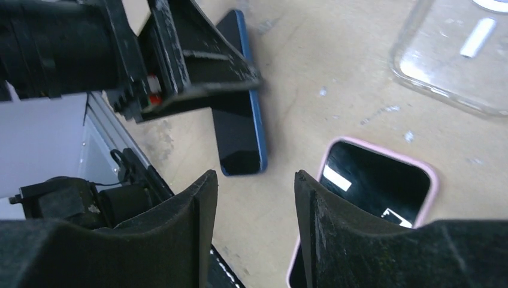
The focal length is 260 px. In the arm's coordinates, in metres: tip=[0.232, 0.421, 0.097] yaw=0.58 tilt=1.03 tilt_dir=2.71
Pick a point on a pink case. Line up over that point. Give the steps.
Pink case: at (369, 146)
Going straight down, the gripper lands at: (318, 162)
Error right in the image ≈ 0.038 m
Error up in the image ≈ 0.014 m
Image right, in the arm's axes = (cos(yaw), sin(yaw)) = (cos(0.58), sin(0.58)) = (0.836, 0.548)
Image up, in the arm's axes = (-sin(yaw), cos(yaw)) = (-0.548, 0.836)
Move = error right × image right + error up × image up = 0.038 × (0.836, 0.548) + 0.014 × (-0.548, 0.836) = (0.024, 0.033) m
Goal = tip + move = (0.232, 0.421) + (0.024, 0.033) = (0.256, 0.454) m
Distance to move = √(0.024² + 0.033²) = 0.041 m
Lined up before moving (within 0.02 m)? 0.041 ≥ 0.02, so no
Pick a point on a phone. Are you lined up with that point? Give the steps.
Phone: at (387, 182)
Going straight down, the gripper lands at: (318, 162)
Error right in the image ≈ 0.050 m
Error up in the image ≈ -0.009 m
Image right, in the arm's axes = (cos(yaw), sin(yaw)) = (cos(0.58), sin(0.58)) = (0.836, 0.548)
Image up, in the arm's axes = (-sin(yaw), cos(yaw)) = (-0.548, 0.836)
Move = error right × image right + error up × image up = 0.050 × (0.836, 0.548) + (-0.009) × (-0.548, 0.836) = (0.047, 0.020) m
Goal = tip + move = (0.232, 0.421) + (0.047, 0.020) = (0.279, 0.441) m
Distance to move = √(0.047² + 0.020²) = 0.051 m
Lined up (within 0.02 m)? 0.051 ≥ 0.02, so no
